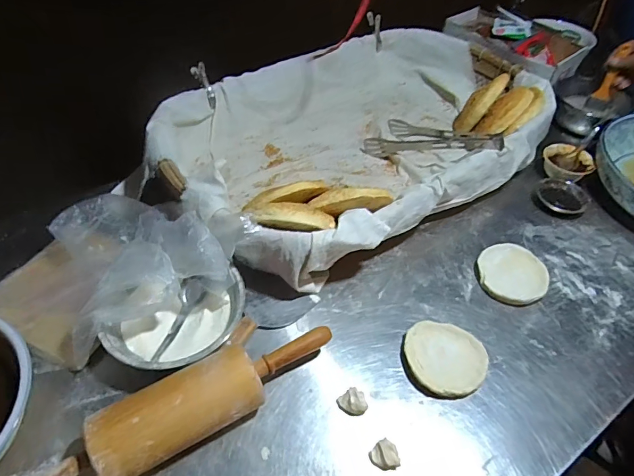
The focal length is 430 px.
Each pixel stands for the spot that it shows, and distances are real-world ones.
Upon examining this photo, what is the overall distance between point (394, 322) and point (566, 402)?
23.7cm

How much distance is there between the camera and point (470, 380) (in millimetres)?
559

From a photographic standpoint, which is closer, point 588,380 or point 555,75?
point 588,380

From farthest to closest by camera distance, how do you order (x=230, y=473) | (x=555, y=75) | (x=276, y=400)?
(x=555, y=75), (x=276, y=400), (x=230, y=473)

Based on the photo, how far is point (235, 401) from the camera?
48.4 centimetres

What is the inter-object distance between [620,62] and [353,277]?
71.0 centimetres

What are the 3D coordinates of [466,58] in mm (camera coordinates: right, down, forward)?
(327, -393, 941)

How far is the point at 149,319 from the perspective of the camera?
1.928 feet

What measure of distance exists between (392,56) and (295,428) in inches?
33.23

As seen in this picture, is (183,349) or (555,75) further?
(555,75)

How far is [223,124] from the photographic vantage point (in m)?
0.844

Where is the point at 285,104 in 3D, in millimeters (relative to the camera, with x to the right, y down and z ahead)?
(-69, -287, 915)

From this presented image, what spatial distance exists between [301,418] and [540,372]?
330 millimetres

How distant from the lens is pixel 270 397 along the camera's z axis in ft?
1.799

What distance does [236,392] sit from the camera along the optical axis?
485 millimetres

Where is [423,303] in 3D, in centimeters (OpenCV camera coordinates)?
(16.1, 9.9, 64.7)

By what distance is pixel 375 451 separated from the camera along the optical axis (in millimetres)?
504

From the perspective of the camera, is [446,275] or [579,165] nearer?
[446,275]

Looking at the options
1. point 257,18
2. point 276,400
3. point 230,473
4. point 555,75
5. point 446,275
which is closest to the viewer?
point 230,473

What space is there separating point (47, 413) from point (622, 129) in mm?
1075

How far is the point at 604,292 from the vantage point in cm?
67.1

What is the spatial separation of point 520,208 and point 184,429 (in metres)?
0.666

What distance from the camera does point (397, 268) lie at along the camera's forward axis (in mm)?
685
